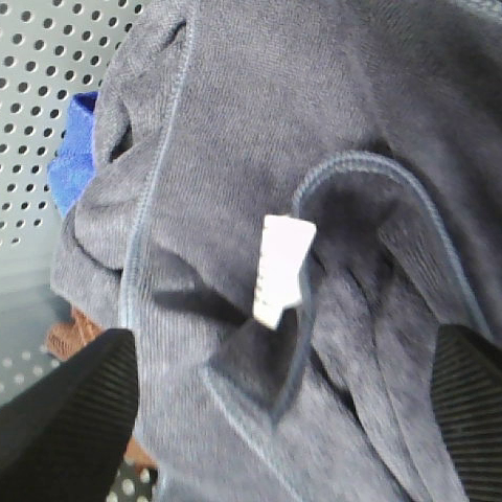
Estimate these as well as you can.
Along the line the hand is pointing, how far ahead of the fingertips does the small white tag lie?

0.7 in

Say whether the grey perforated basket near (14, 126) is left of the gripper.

Yep

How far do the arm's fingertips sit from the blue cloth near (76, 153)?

7.1 in

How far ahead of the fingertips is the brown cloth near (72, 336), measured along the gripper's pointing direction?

4.1 in

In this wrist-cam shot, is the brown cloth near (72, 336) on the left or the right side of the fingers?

Left

